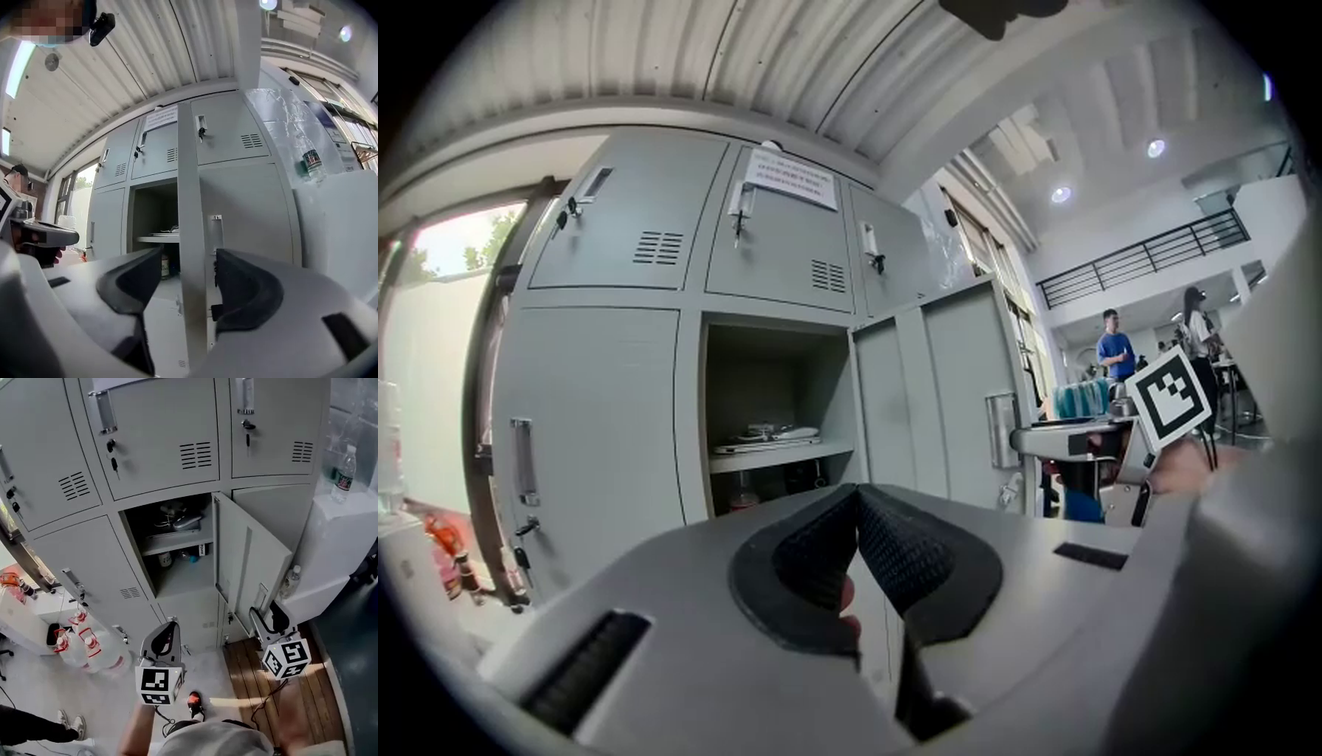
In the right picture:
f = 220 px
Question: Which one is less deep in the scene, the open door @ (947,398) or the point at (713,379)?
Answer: open door @ (947,398)

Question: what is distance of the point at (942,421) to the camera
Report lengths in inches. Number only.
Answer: 11.1

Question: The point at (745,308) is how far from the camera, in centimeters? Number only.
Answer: 30.0

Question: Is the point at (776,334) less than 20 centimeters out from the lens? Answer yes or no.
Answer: no

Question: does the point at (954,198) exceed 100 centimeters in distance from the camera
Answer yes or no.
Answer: yes

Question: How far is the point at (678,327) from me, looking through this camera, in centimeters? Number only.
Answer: 24.4

